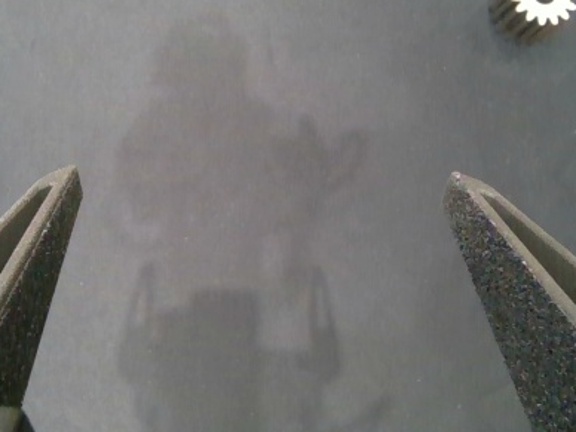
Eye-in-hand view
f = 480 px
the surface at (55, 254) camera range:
4 inches
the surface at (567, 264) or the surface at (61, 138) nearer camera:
The surface at (567, 264)
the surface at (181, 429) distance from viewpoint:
11 inches
